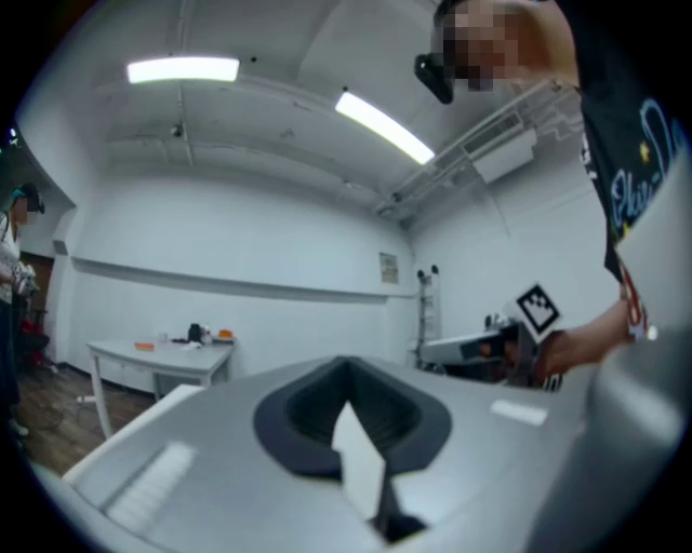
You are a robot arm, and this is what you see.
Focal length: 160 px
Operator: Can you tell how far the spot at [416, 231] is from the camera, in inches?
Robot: The z-distance from the camera to the spot at [416, 231] is 125.1in.
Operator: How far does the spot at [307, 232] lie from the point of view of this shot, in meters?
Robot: The distance between the lens and the spot at [307, 232] is 2.194m.
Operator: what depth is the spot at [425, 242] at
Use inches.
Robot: In this image, the depth of the spot at [425, 242] is roughly 117.9in.
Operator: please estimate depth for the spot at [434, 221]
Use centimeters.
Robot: Seen from the camera, the spot at [434, 221] lies at a depth of 283.0cm.
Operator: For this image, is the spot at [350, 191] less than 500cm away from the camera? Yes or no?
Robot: yes
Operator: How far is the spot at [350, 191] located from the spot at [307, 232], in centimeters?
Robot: Taking depth into account, the spot at [350, 191] and the spot at [307, 232] are 105.9cm apart.
